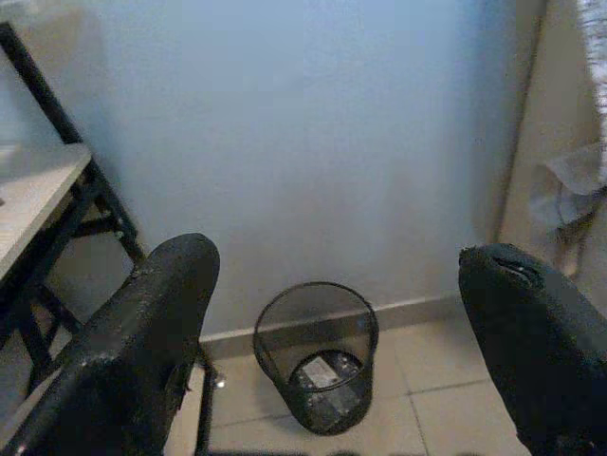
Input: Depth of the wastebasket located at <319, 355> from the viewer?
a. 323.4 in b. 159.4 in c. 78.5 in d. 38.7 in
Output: d
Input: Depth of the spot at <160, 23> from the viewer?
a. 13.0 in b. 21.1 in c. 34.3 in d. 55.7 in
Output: b
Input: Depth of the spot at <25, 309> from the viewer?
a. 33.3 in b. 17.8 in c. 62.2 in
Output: b
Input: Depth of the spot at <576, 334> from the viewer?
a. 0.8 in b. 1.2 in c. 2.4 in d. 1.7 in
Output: c
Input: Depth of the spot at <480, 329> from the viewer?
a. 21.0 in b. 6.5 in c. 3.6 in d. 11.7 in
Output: c
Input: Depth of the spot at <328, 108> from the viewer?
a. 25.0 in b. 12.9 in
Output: a
